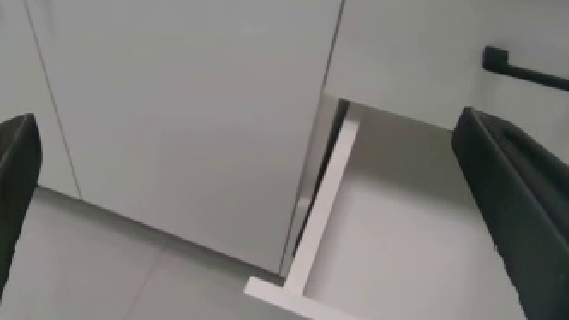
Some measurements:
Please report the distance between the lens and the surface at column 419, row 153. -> Roughly 0.827 m from the viewpoint.
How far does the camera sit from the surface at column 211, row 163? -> Depth: 0.800 m.
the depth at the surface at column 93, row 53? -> The surface at column 93, row 53 sits about 0.696 m away.
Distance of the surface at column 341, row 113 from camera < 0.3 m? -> no
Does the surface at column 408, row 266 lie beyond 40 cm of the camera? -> yes
